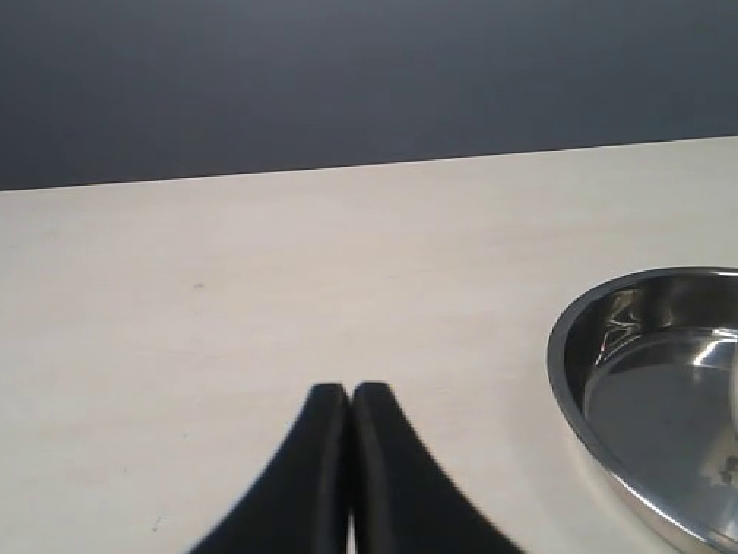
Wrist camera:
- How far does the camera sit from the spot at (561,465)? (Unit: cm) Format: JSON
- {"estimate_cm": 36.8}
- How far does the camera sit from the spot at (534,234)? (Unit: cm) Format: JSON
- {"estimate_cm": 57.3}
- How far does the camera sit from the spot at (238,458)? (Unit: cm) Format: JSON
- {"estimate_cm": 36.9}
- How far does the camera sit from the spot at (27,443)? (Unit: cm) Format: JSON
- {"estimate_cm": 37.7}
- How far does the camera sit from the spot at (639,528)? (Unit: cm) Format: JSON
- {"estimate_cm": 33.8}
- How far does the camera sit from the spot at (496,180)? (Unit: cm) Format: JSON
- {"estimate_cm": 66.1}
